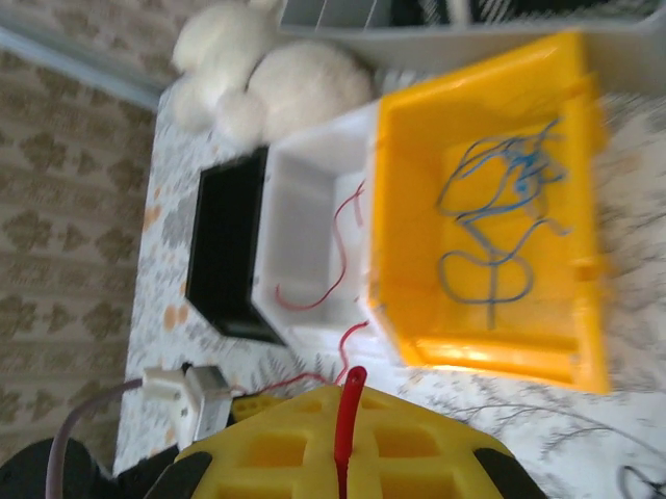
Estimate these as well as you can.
1. Can you estimate how far the spot at (58,266) is from the spot at (164,351)? In inches, please.
11.0 in
2. What's the as-the-crow-flies distance from the spot at (78,197) to the spot at (190,89)? In inches, please.
18.2 in
3. Which has the lower depth value, the spot at (78,197) or the spot at (302,94)?
the spot at (302,94)
4. So how much further back is the spot at (58,266) than the spot at (190,89), then? In inches, please.
11.6 in
5. Tell me the distance between the camera and the spot at (164,351). In inches, please.
23.4 in
6. How far back from the lens is the spot at (285,121)? In inches, please.
13.2 in
